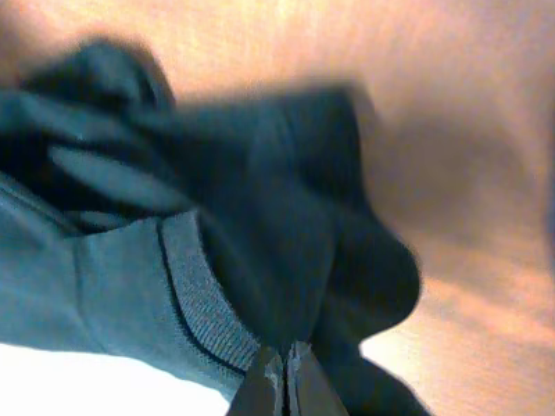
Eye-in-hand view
Which of the two, the spot at (150, 46) or the spot at (257, 398), is further from the camera?
Answer:
spot at (150, 46)
Of the spot at (321, 144) and the spot at (113, 9), which has the smaller depth?
Answer:
spot at (321, 144)
Measure the straight-line distance from the spot at (257, 398) to the spot at (150, 46). (in centimetres) Roughly is fine. Number only.
Answer:
32
distance camera the spot at (53, 13)
(in centimetres) Roughly is fine. Number only.
Answer:
35
Give me the depth of the spot at (190, 90). (in centimetres) Roughly is fine. Number only.
Answer:
33
How far is the spot at (222, 86) from me, looking through this camera? (in centimetres) Roughly is fine. Number only.
Answer:
32
distance the spot at (321, 144) and the spot at (53, 13)
(in centimetres) Roughly is fine. Number only.
Answer:
24
